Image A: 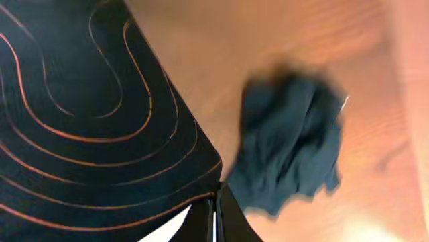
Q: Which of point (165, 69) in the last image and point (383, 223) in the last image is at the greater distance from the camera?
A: point (383, 223) in the last image
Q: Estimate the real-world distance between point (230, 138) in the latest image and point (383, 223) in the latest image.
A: approx. 36.4 centimeters
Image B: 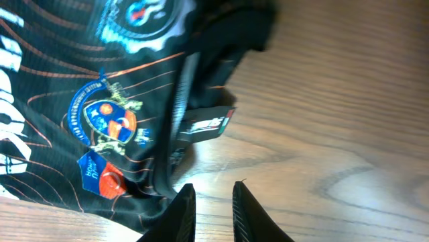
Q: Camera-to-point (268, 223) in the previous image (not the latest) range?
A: approx. 35.8 centimeters
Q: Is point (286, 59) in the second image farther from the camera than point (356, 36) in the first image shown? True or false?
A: false
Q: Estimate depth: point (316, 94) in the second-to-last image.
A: approx. 31.6 centimeters
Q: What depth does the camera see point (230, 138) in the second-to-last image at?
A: approx. 33.1 centimeters
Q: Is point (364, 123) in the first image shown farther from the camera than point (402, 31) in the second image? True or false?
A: true
